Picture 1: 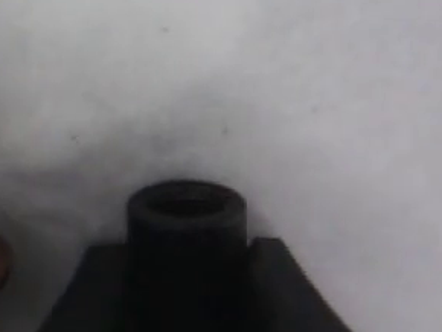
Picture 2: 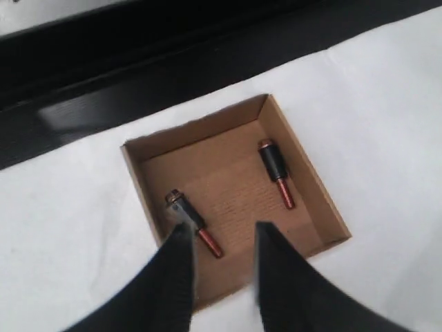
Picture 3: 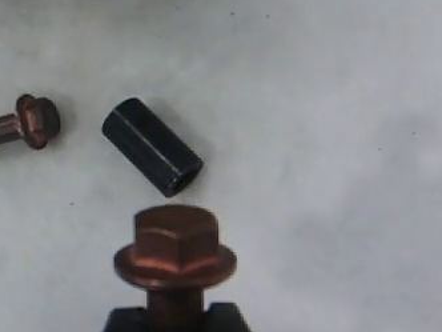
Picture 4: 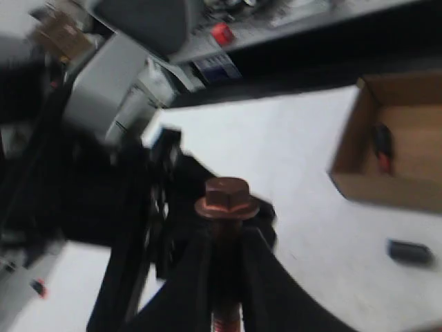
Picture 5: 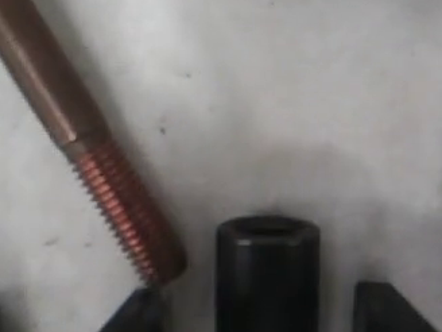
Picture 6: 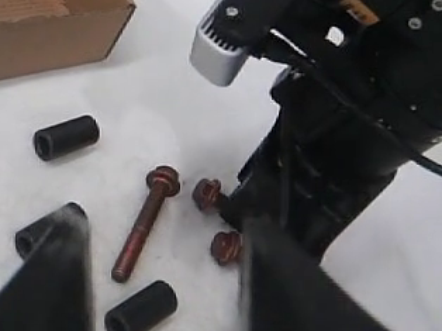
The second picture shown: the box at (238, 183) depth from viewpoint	337 mm
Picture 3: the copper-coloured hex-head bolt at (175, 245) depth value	98 mm
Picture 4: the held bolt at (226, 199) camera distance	98 mm
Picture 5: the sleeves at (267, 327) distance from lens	107 mm
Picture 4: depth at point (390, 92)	466 mm
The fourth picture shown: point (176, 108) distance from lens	875 mm
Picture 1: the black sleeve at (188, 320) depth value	105 mm
